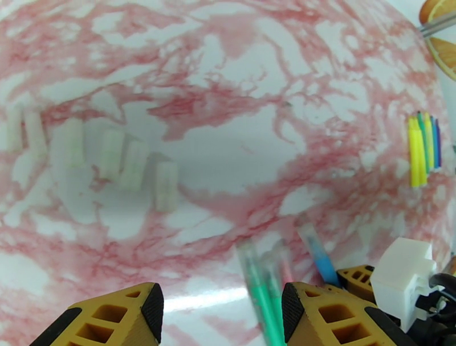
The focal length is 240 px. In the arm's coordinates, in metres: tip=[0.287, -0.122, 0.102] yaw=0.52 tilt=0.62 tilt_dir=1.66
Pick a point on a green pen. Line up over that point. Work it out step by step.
Green pen: at (274, 337)
Going straight down, the gripper lands at: (188, 246)
Gap right in the image ≈ 0.078 m
Gap up in the image ≈ -0.100 m
Image right, in the arm's axes = (cos(yaw), sin(yaw)) = (cos(0.52), sin(0.52)) = (0.868, 0.497)
Image up, in the arm's axes = (-sin(yaw), cos(yaw)) = (-0.497, 0.868)
Move = gap right × image right + gap up × image up = 0.078 × (0.868, 0.497) + (-0.100) × (-0.497, 0.868) = (0.117, -0.048) m
Target = tip + move = (0.287, -0.122) + (0.117, -0.048) = (0.404, -0.170) m
Length of the move = √(0.117² + (-0.048)²) = 0.126 m
Already lined up (within 0.02 m)? 0.126 ≥ 0.02, so no
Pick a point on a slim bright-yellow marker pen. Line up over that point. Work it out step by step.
Slim bright-yellow marker pen: at (412, 135)
Going straight down, the gripper lands at: (188, 246)
Gap right in the image ≈ 0.349 m
Gap up in the image ≈ 0.131 m
Image right, in the arm's axes = (cos(yaw), sin(yaw)) = (cos(0.52), sin(0.52)) = (0.868, 0.497)
Image up, in the arm's axes = (-sin(yaw), cos(yaw)) = (-0.497, 0.868)
Move = gap right × image right + gap up × image up = 0.349 × (0.868, 0.497) + 0.131 × (-0.497, 0.868) = (0.238, 0.287) m
Target = tip + move = (0.287, -0.122) + (0.238, 0.287) = (0.525, 0.165) m
Length of the move = √(0.238² + 0.287²) = 0.373 m
Already lined up (within 0.02 m)? 0.373 ≥ 0.02, so no
